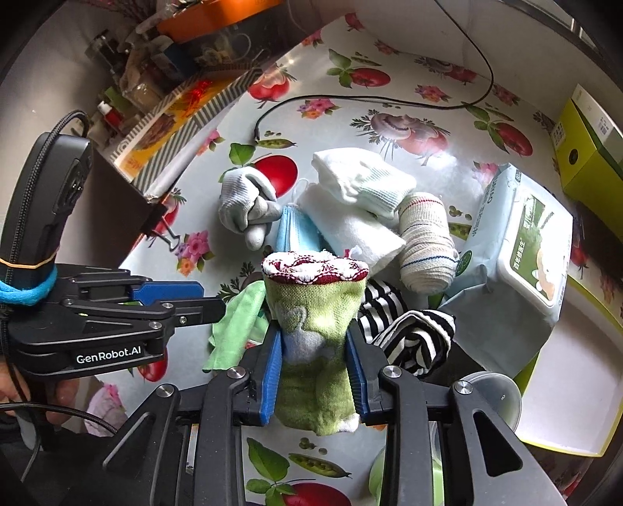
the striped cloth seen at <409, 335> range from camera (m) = 0.14
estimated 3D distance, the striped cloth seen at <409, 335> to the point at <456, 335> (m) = 0.04
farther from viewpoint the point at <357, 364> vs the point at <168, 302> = point at <168, 302>
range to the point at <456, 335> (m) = 0.14
